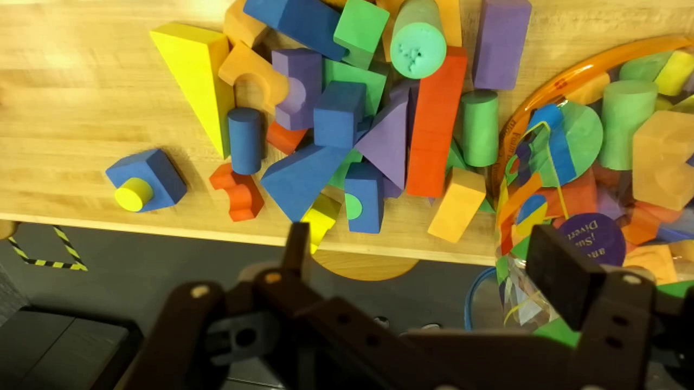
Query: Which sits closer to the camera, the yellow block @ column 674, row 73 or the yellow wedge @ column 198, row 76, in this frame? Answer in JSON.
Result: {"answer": "yellow block"}
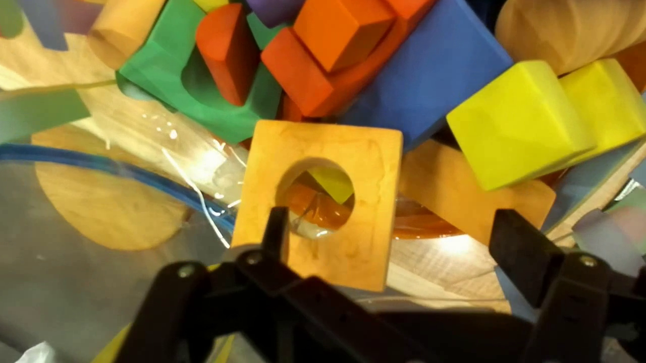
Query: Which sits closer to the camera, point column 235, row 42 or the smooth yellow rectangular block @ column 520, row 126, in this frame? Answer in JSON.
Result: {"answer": "smooth yellow rectangular block @ column 520, row 126"}
